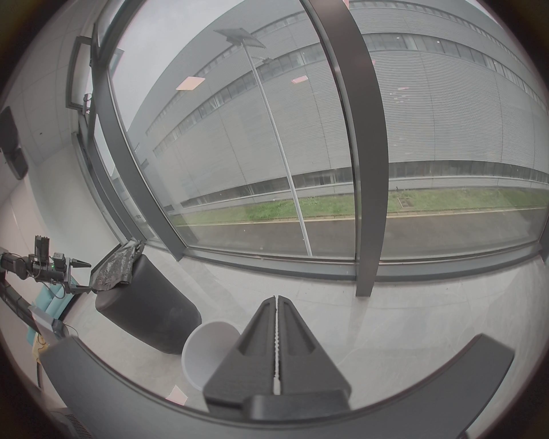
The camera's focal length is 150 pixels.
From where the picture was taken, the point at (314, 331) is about 48.2 centimeters away.
